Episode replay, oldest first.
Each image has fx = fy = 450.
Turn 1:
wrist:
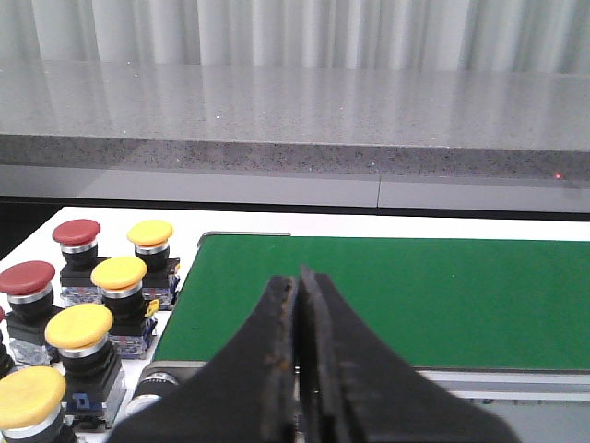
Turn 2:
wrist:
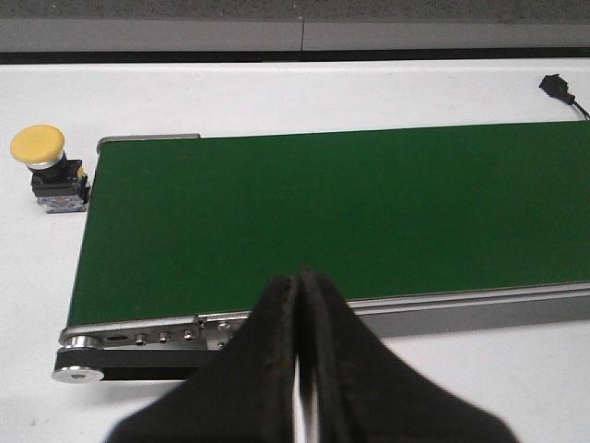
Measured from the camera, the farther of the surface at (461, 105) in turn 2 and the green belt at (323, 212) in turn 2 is the surface at (461, 105) in turn 2.
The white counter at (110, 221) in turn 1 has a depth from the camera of 567 mm.
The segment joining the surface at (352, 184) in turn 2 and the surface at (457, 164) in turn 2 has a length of 89 mm.
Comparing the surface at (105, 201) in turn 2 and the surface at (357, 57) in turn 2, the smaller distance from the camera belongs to the surface at (105, 201) in turn 2.
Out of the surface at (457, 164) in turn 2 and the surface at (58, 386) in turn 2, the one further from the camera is the surface at (457, 164) in turn 2.
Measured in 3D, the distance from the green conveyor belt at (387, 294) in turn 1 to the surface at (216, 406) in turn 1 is 276 mm.
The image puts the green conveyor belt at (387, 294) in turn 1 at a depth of 322 mm.
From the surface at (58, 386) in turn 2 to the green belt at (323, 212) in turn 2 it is 219 mm.
